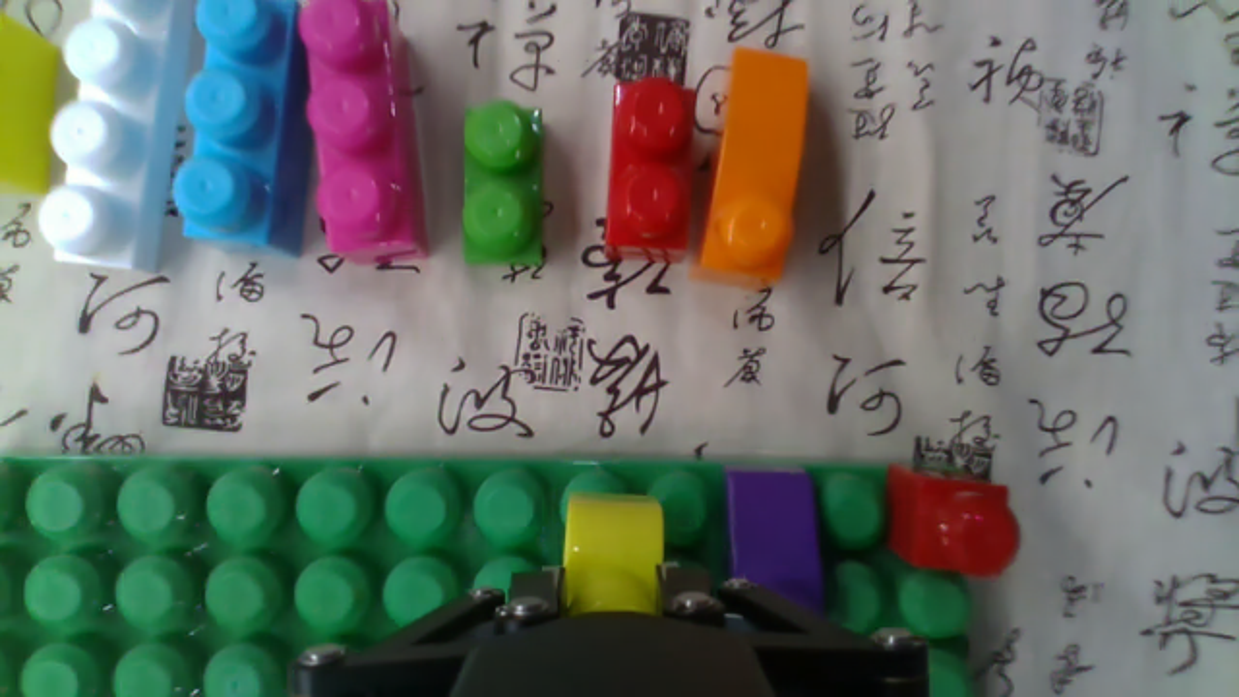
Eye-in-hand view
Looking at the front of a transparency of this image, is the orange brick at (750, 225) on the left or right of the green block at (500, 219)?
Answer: Right
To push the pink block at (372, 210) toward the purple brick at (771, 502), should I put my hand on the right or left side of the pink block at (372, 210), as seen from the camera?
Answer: Left
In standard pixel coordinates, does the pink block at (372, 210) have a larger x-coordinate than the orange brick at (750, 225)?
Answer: No
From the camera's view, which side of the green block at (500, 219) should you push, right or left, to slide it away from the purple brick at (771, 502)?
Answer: Right
